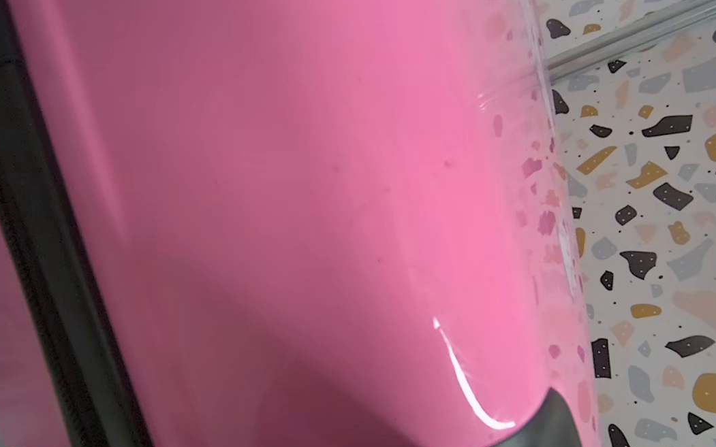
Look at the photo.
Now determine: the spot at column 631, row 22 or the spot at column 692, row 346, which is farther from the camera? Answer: the spot at column 631, row 22
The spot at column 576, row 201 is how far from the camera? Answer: 74.2 cm
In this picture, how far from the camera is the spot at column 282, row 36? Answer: 8.2 cm
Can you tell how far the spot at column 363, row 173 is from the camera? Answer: 8.4 cm
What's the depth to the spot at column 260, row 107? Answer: 8.4 cm
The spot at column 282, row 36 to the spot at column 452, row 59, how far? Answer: 3.4 cm
